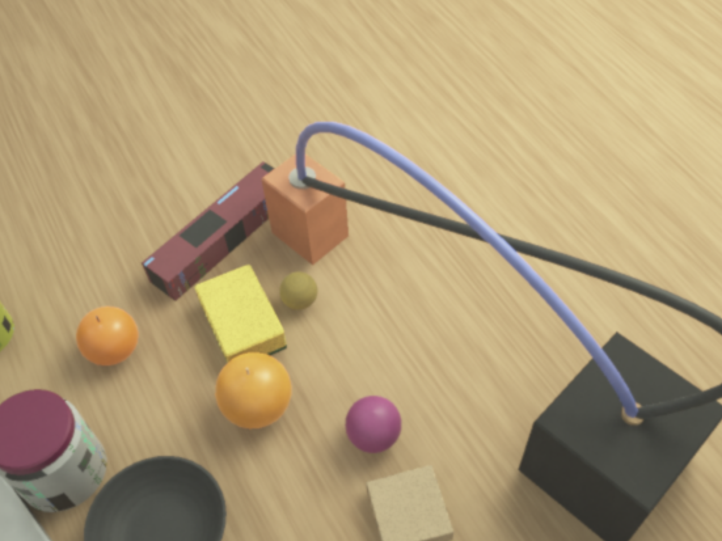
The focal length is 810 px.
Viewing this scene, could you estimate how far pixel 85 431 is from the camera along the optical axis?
763 mm

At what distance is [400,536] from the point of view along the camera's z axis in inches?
29.22

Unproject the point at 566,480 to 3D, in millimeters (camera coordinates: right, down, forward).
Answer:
(188, 191, 732)

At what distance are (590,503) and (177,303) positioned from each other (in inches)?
19.58

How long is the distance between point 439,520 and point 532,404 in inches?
6.65

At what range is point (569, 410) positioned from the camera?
71.2 cm

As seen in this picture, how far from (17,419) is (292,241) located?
35.8 centimetres

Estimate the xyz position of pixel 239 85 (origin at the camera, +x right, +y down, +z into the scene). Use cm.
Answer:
(-17.1, -26.0, 114.5)

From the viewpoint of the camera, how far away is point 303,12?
1237 mm

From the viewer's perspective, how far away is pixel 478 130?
3.539ft

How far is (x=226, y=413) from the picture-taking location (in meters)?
0.80

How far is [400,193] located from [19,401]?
1.647ft

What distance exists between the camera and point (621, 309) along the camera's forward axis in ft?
2.97

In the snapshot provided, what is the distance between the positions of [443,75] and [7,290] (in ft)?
2.09

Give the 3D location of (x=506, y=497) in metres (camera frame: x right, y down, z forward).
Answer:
(0.142, 0.221, 0.784)

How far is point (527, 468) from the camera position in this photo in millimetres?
779

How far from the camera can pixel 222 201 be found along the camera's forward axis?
0.97m
